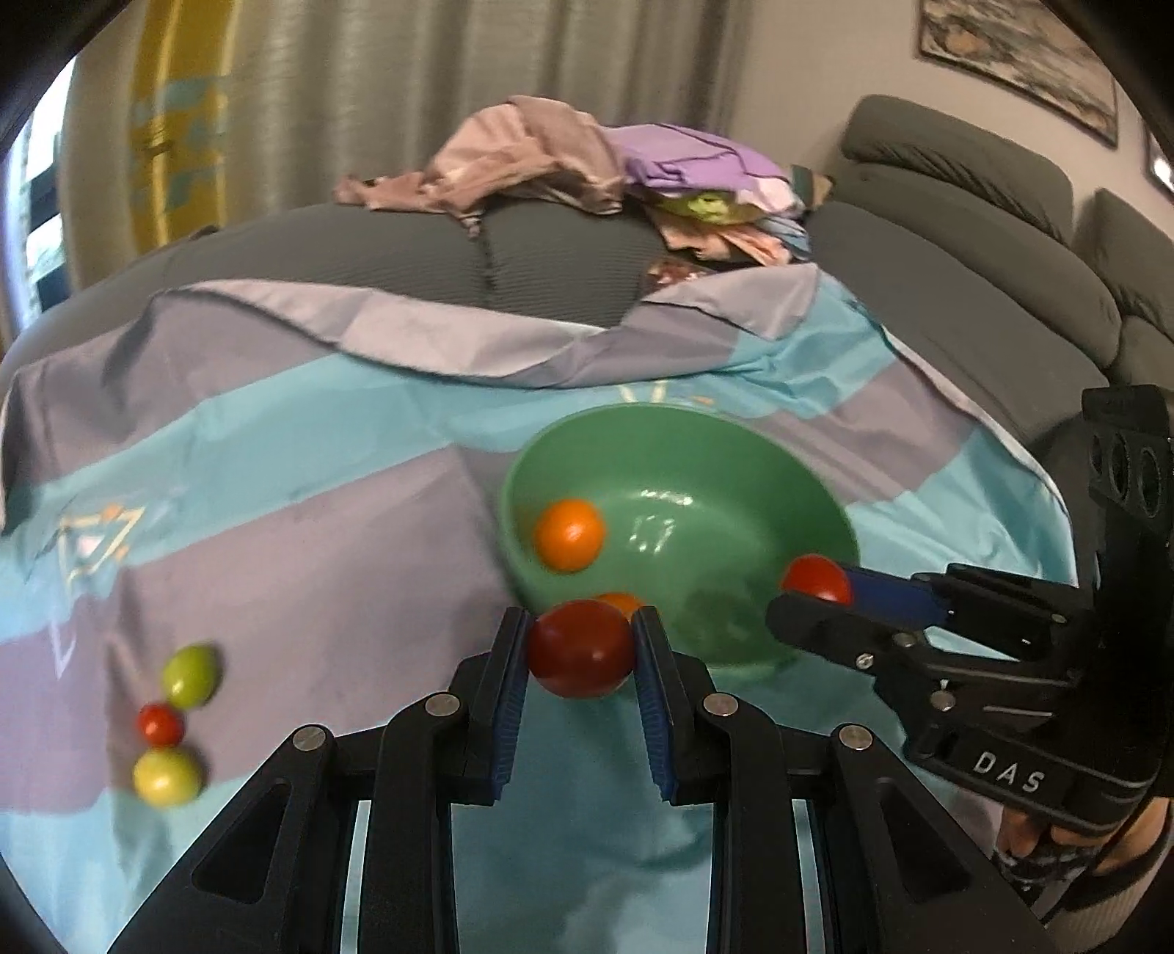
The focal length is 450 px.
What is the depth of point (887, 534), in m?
0.366
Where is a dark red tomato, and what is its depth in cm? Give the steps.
Location: (580, 654)
Endpoints: (581, 599), (581, 698)
Size in the image = 698 - 599 = 99 px
Physical size ≈ 2.5 cm
Depth = focal length · physical size / size in the image = 450 · 2.5 / 99 = 11.4 cm
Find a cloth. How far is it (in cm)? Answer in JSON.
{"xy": [532, 147], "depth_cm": 42.6}
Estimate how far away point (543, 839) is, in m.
0.158
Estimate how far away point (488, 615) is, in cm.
23.1
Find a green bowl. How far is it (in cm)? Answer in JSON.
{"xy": [706, 508], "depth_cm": 33.1}
